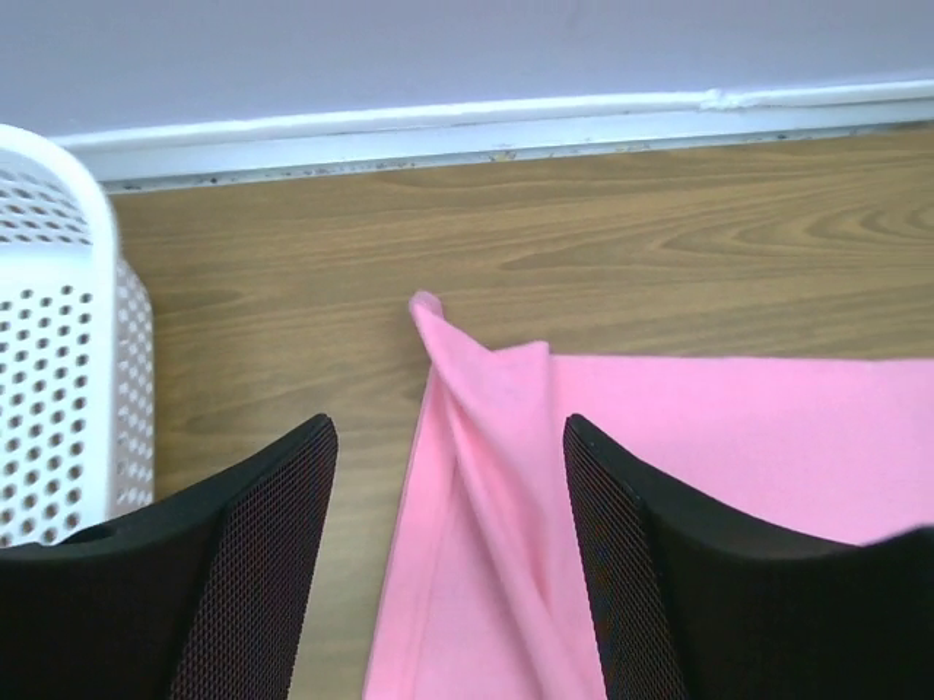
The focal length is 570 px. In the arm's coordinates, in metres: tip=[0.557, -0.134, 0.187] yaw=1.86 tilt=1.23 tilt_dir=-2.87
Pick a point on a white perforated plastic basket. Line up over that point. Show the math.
White perforated plastic basket: pixel (59, 365)
Spot straight below the gripper: (446, 488)
Gap right in the picture ≈ -0.208 m
Gap up in the picture ≈ 0.065 m
Picture right, in the arm's axes = (cos(yaw), sin(yaw)) = (cos(1.86), sin(1.86)) = (-0.285, 0.958)
Picture up, in the arm's axes = (-sin(yaw), cos(yaw)) = (-0.958, -0.285)
Move = gap right · picture right + gap up · picture up = -0.208 · (-0.285, 0.958) + 0.065 · (-0.958, -0.285) = (-0.003, -0.218) m
Goal = tip + move = (0.557, -0.134) + (-0.003, -0.218) = (0.554, -0.352) m
Length of the move = √((-0.003)² + (-0.218)²) = 0.218 m
Lined up before the move (within 0.02 m)? 0.218 ≥ 0.02, so no
